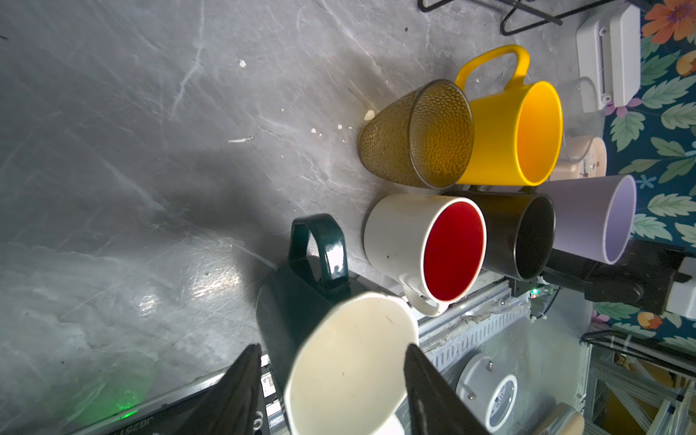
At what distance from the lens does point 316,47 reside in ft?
0.670

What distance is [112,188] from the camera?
15.6cm

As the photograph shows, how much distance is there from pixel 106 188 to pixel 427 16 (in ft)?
1.046

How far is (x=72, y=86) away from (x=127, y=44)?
39mm

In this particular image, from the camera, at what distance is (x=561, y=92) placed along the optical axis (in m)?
0.412

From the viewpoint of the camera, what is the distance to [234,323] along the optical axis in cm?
20.5

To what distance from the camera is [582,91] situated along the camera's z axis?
0.445 meters

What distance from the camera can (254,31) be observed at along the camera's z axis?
0.181 meters

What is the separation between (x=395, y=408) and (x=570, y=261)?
16.30 inches

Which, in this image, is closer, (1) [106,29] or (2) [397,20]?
(1) [106,29]

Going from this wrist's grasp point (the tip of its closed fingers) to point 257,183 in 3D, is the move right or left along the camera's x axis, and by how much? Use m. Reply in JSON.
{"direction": "left", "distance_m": 0.062}

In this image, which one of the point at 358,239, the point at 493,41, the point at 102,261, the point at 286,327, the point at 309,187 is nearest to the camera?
the point at 286,327

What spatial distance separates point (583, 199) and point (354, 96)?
0.254 meters

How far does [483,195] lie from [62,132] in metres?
0.343

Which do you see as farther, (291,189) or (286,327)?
(291,189)

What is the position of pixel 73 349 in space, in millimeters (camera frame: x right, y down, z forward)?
(-170, 79, 158)

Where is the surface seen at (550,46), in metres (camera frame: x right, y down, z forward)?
(0.334, -0.251, 0.374)

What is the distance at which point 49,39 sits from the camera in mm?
134

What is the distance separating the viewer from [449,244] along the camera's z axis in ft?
0.789

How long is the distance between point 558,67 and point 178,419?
2.126ft

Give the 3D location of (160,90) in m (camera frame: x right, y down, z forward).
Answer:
(-0.114, -0.080, 0.160)

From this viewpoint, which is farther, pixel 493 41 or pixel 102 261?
pixel 493 41

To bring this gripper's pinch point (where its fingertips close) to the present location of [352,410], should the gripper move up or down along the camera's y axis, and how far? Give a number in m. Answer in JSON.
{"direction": "down", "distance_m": 0.063}

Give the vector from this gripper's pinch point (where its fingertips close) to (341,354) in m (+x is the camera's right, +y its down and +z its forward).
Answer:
(0.006, 0.041, 0.085)

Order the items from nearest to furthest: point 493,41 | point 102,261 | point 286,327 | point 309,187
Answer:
point 286,327, point 102,261, point 309,187, point 493,41

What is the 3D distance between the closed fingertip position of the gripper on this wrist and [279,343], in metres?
0.042

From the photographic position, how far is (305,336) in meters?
0.110
